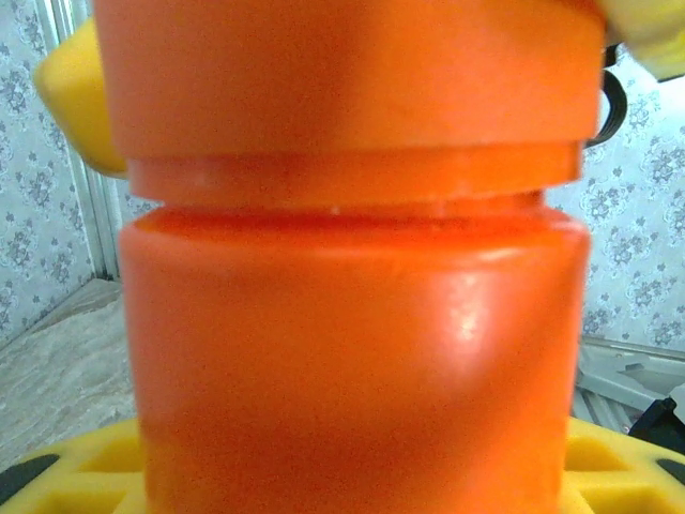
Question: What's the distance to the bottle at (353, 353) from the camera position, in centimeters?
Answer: 4.5 centimeters

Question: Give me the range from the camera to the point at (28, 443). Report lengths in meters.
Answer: 0.428 meters

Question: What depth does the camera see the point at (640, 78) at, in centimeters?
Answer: 43.7 centimeters

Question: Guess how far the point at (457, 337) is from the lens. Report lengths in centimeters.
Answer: 4.5 centimeters

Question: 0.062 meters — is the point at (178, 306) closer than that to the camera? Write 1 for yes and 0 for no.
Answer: 1

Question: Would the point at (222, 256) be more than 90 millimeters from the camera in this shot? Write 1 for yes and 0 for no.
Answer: 0

